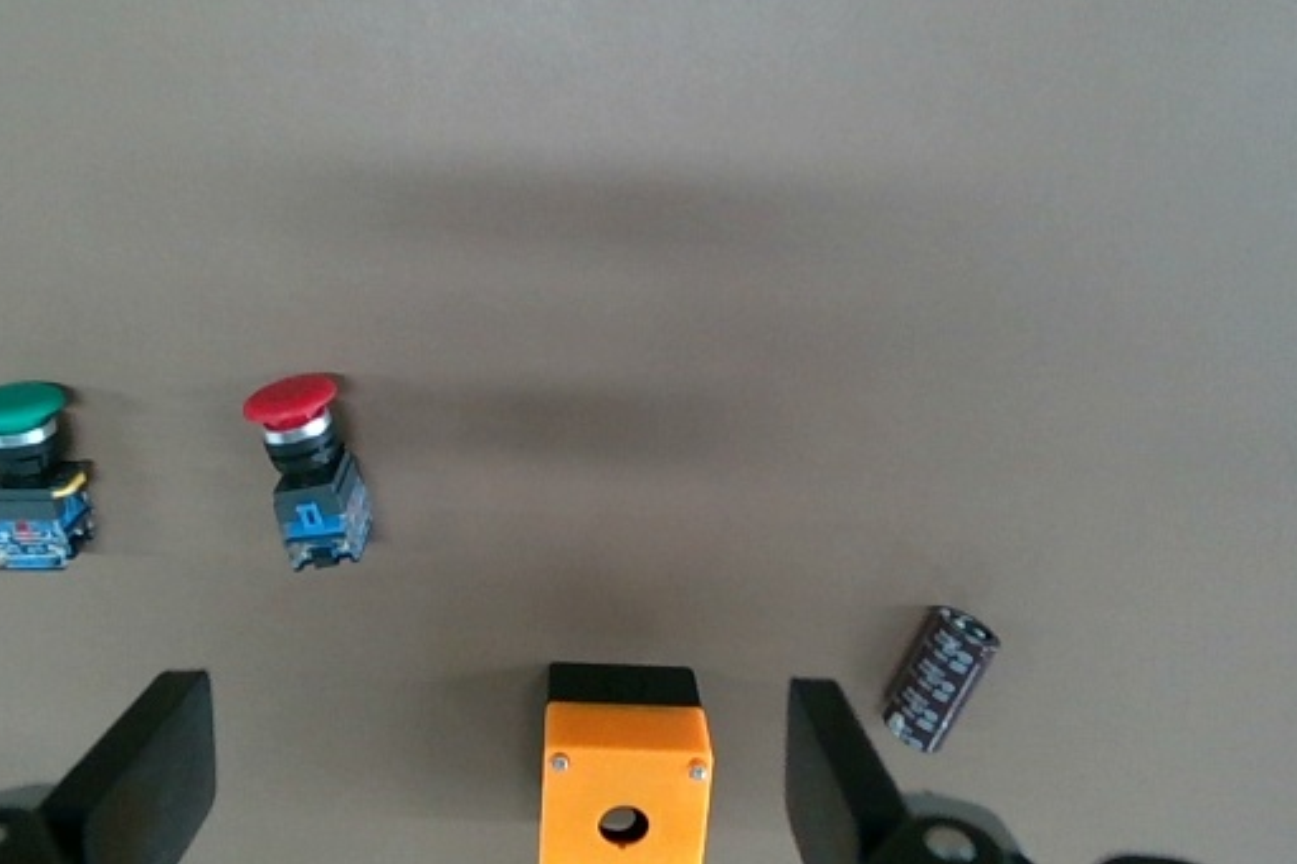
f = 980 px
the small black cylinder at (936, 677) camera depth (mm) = 450
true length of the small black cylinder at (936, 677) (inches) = 2.6
